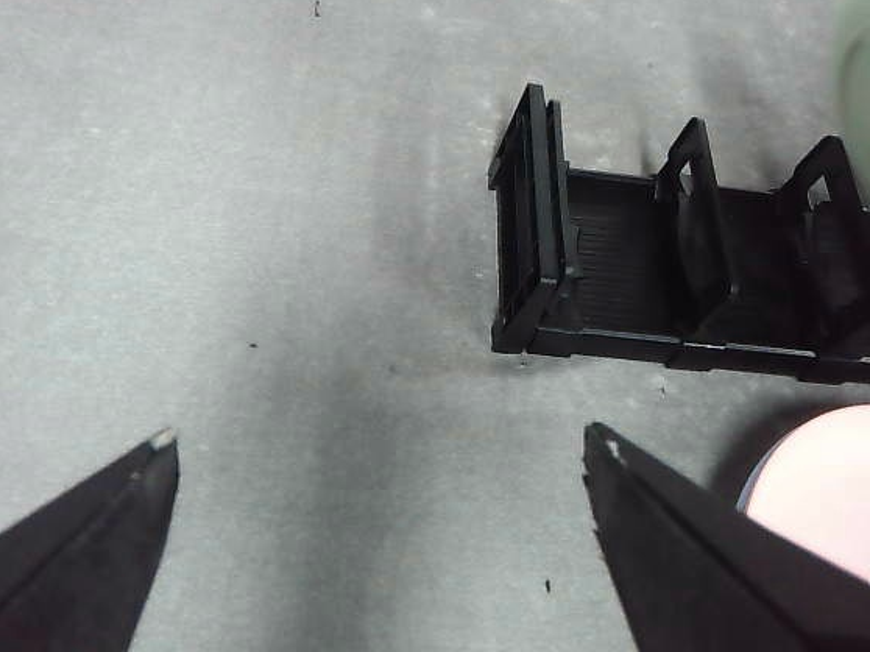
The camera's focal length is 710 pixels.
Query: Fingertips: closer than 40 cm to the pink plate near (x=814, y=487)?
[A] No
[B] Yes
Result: B
